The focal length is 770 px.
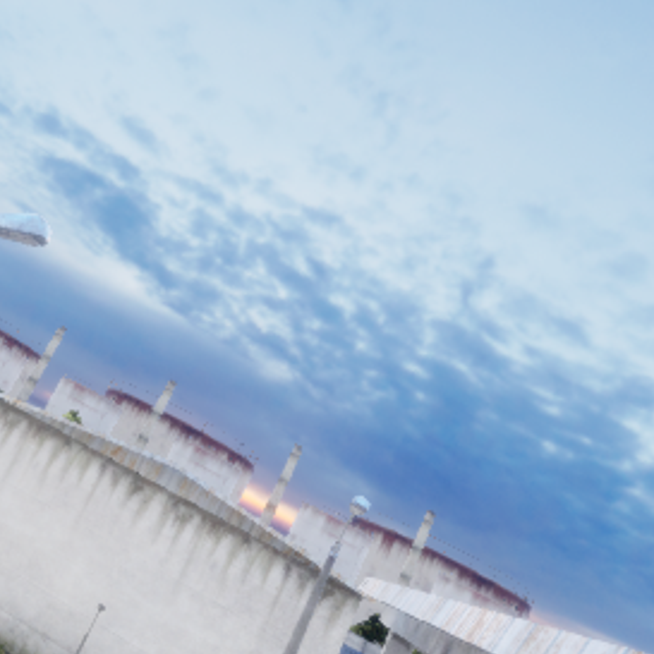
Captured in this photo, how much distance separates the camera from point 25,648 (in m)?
27.9

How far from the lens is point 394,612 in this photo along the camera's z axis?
12.8m

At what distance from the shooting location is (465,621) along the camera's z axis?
6745mm

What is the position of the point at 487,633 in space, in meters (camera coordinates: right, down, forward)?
(1.06, 2.17, 6.03)

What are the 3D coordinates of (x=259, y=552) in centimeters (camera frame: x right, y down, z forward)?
(-280, 836, 2954)

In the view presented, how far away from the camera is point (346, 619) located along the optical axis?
2920cm

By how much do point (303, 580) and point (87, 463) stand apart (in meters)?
9.33

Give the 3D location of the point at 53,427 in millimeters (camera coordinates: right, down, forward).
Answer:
(-11239, 4105, 30094)

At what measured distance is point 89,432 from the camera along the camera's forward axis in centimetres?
2958

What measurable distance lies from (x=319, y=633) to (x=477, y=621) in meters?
24.2

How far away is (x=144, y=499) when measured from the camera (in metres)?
29.7

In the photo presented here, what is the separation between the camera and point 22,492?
96.3ft

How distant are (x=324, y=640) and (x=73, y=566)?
964 centimetres

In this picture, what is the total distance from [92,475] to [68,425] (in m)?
2.23

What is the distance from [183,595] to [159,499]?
3.54m

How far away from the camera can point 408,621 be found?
37.2 ft

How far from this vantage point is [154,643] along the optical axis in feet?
93.1
